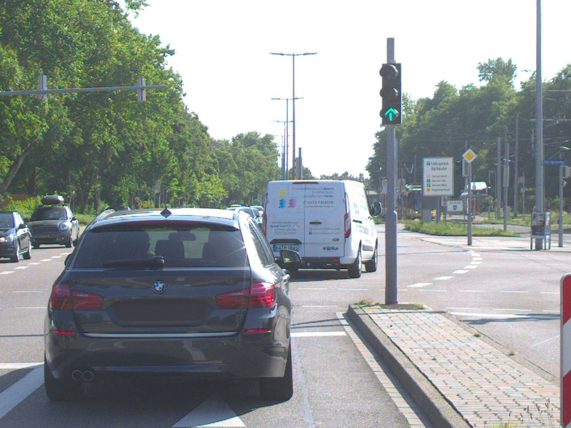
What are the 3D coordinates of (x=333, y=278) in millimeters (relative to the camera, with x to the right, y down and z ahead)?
(926, 1227, 30470)

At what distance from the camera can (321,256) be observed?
3053cm

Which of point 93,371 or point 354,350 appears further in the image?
point 354,350

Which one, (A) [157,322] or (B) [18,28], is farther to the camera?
(B) [18,28]

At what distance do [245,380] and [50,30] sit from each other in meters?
54.4

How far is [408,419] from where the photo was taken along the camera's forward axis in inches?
436

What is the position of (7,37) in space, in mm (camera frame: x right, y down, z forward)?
(-10313, -6505, 58172)

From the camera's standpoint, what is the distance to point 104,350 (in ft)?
34.9

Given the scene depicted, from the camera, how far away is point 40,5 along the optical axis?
206 feet

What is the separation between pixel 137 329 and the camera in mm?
10666

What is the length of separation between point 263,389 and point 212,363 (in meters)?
1.13

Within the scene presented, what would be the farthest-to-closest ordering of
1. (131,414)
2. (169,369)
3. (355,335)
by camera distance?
(355,335), (131,414), (169,369)

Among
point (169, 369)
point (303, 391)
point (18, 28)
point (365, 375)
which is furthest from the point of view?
point (18, 28)

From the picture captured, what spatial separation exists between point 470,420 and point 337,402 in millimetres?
1872

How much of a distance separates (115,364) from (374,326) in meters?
8.05

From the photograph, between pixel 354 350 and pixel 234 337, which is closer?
pixel 234 337

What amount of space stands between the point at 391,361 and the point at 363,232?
51.5ft

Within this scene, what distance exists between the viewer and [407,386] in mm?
12932

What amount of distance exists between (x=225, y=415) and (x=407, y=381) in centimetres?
249

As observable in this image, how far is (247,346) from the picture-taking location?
10738 millimetres

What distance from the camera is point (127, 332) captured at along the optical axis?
10.7 m

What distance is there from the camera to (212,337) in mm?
10717

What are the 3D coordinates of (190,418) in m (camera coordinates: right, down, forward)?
(-0.66, 1.42, 11.04)
